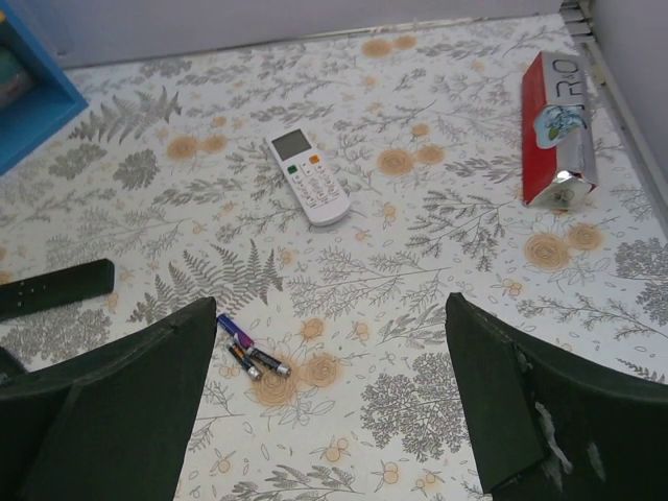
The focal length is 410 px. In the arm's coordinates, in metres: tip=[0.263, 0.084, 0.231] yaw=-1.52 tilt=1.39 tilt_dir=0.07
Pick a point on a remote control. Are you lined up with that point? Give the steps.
Remote control: pixel (320, 195)
Where the gripper would land, going straight down: (364, 407)
Offset right in the picture ~ -0.037 m
Offset up in the picture ~ 0.203 m
Picture right, in the arm's axes = (cos(yaw), sin(yaw)) = (cos(-1.52), sin(-1.52)) = (0.051, -0.999)
Picture up, in the arm's axes = (-sin(yaw), cos(yaw)) = (0.999, 0.051)
Move = offset right * picture right + offset up * picture up = -0.037 * (0.051, -0.999) + 0.203 * (0.999, 0.051) = (0.201, 0.047) m
New position = tip + move = (0.263, 0.084) + (0.201, 0.047) = (0.464, 0.131) m
Distance to move = sqrt(0.201**2 + 0.047**2) = 0.206 m
Lined up (within 0.02 m)? 0.206 >= 0.02, so no
